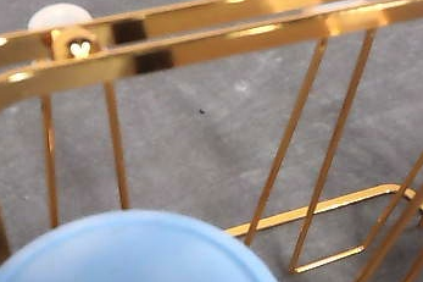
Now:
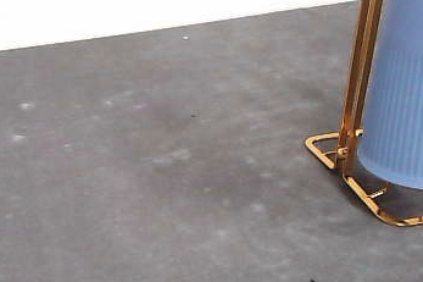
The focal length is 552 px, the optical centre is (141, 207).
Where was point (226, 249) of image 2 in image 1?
out of view
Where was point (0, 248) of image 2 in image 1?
out of view
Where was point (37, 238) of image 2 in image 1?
out of view
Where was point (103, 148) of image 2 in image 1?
out of view
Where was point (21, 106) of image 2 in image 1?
out of view
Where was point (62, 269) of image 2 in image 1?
out of view
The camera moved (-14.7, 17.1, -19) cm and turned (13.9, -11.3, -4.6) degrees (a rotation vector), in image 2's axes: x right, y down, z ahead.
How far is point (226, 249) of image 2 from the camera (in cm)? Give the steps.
Same point in image 1: out of view, so can't triangulate
Estimated depth: about 34.3 cm
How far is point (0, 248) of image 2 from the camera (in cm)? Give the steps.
Same point in image 1: out of view, so can't triangulate
Estimated depth: about 35.9 cm
